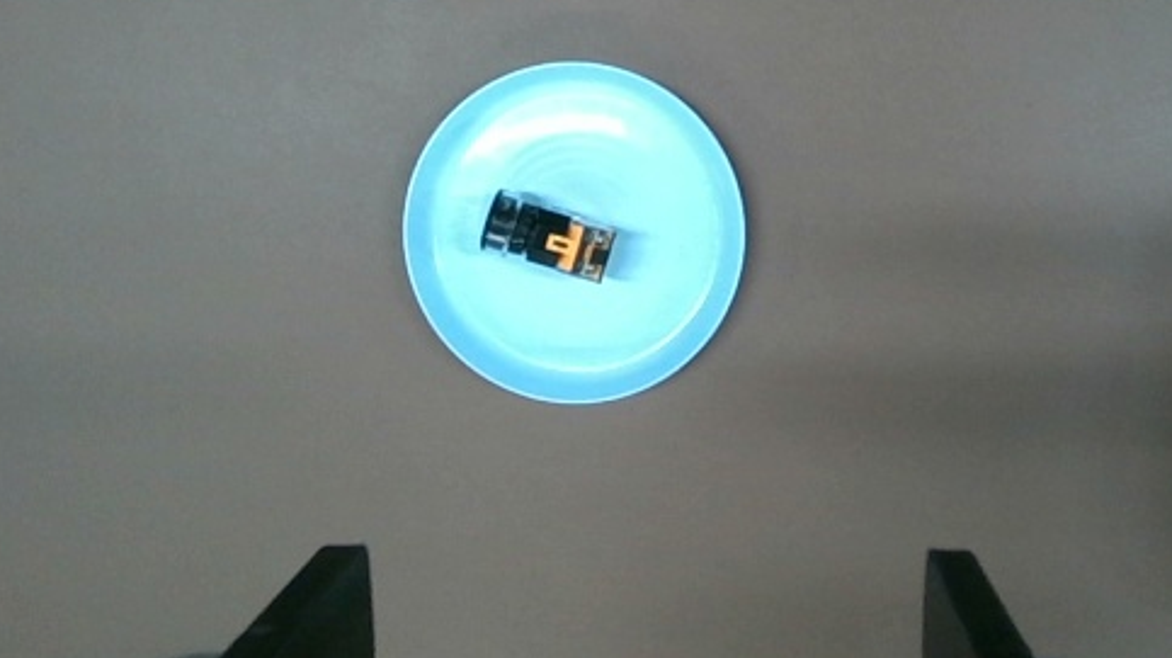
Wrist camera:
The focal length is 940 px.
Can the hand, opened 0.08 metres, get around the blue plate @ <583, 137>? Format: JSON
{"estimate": false}
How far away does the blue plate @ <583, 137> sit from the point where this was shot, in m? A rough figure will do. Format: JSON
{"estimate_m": 0.52}
